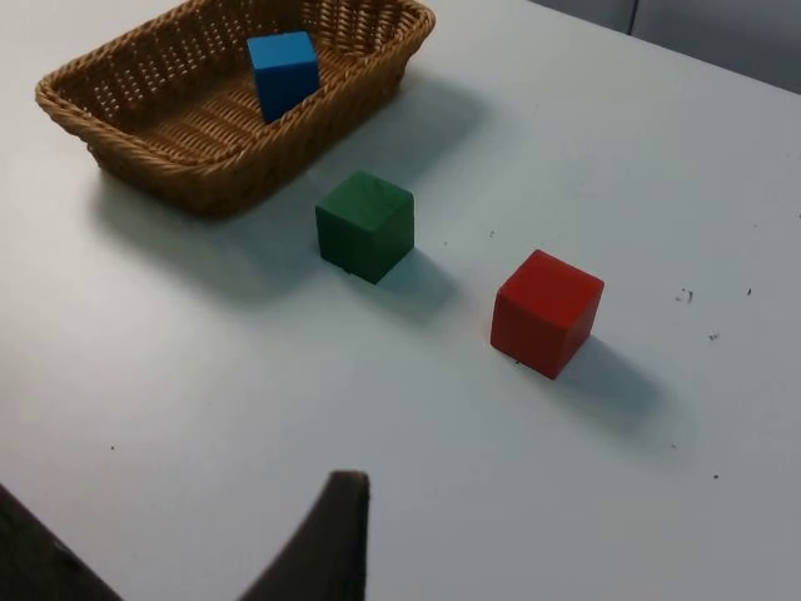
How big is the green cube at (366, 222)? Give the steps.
Real size ≈ 6.9 cm
Opposite edges: (345, 271), (385, 181)
Size in the image = √((385 - 345)² + (271 - 181)²) = 98 px
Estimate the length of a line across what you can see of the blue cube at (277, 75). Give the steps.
Real size ≈ 5.2 cm
Opposite edges: (254, 81), (318, 67)
Size in the image = √((318 - 254)² + (81 - 67)²) = 66 px
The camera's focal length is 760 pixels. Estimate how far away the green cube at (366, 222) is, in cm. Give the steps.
Distance = focal length × real size / size in the image = 760 × 6.9 / 98 = 53.5 cm
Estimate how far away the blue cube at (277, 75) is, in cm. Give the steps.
Distance = focal length × real size / size in the image = 760 × 5.2 / 66 = 59.9 cm
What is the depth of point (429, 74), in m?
0.717
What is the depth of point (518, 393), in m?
0.476
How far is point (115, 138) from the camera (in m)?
0.536
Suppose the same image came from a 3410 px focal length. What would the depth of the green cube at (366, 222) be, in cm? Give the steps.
Distance = focal length × real size / size in the image = 3410 × 6.9 / 98 = 240.1 cm
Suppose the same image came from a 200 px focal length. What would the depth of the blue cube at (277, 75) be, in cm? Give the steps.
Distance = focal length × real size / size in the image = 200 × 5.2 / 66 = 15.8 cm
